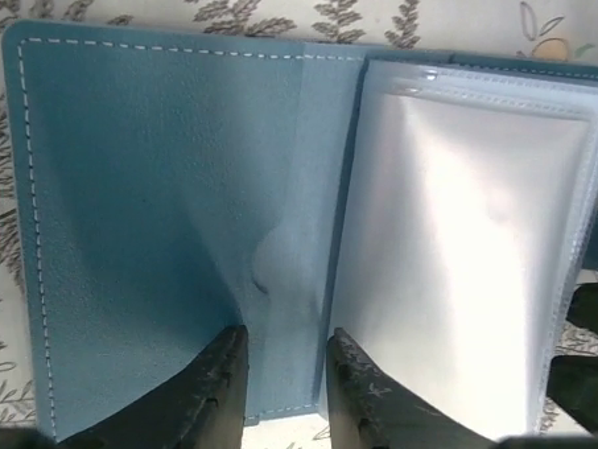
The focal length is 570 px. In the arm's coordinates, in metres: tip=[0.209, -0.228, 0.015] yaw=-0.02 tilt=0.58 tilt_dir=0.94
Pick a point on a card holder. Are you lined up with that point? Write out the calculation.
Card holder: pixel (182, 130)
Going straight down, the gripper lands at: (276, 329)
Offset right in the picture ≈ -0.021 m
Offset up in the picture ≈ 0.055 m
Picture right, in the arm's axes = (cos(yaw), sin(yaw)) = (cos(-0.02), sin(-0.02)) = (1.000, -0.020)
Picture up, in the arm's axes = (-sin(yaw), cos(yaw)) = (0.020, 1.000)
Move = offset right × picture right + offset up × picture up = -0.021 × (1.000, -0.020) + 0.055 × (0.020, 1.000) = (-0.020, 0.055) m
Goal = tip + move = (0.209, -0.228) + (-0.020, 0.055) = (0.189, -0.173) m
Length of the move = √((-0.020)² + 0.055²) = 0.059 m
Lined up (within 0.02 m)? 0.059 ≥ 0.02, so no
